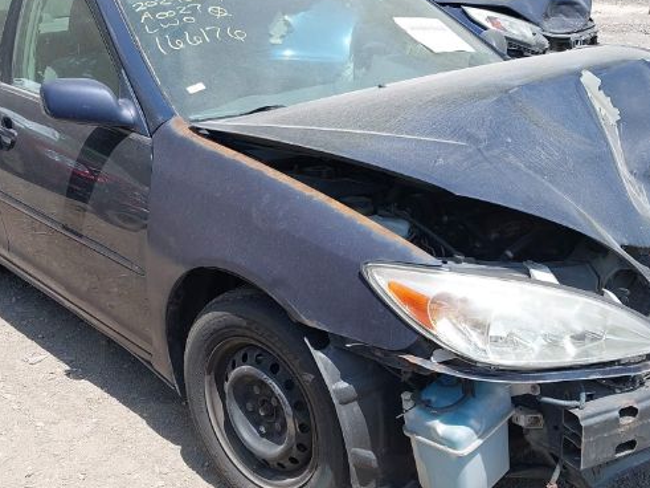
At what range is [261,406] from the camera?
9.88ft

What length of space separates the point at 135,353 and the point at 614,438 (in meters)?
1.84

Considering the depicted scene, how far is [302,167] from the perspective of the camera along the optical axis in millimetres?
3089

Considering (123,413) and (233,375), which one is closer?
(233,375)

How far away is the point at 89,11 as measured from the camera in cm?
360

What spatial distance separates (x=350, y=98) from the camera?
3.33 metres

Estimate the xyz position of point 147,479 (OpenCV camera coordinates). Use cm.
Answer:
(-64, 85, 334)

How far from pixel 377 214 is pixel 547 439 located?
0.83 m

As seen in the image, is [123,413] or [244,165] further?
[123,413]

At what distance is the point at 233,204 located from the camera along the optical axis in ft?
9.53

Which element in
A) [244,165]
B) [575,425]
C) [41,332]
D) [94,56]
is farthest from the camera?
[41,332]

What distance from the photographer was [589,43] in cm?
899

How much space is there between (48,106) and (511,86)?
5.25 ft

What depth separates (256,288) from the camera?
9.55ft

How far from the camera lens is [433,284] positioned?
251 cm

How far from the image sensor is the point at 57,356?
4277 mm

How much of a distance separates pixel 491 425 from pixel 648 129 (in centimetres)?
128

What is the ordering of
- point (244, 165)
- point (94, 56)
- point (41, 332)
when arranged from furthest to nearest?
1. point (41, 332)
2. point (94, 56)
3. point (244, 165)

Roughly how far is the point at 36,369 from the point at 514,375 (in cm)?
249

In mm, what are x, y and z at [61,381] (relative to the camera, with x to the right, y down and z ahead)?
(-1153, 600, 4041)

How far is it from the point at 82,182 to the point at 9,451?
3.49ft

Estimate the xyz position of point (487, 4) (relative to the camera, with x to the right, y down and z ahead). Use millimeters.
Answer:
(1477, -2171, 8534)

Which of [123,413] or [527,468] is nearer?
[527,468]
